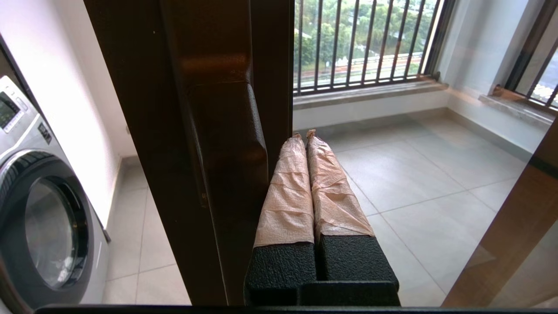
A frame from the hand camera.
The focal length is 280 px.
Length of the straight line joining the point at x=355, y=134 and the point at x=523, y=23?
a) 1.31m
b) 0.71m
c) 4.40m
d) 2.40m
a
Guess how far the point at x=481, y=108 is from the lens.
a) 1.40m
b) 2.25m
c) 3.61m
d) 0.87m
b
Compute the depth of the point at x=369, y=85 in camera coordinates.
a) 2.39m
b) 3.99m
a
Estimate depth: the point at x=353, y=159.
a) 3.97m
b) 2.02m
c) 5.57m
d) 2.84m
b
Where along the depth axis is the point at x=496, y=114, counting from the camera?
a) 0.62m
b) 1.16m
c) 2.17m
c
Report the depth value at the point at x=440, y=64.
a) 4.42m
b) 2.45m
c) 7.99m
b
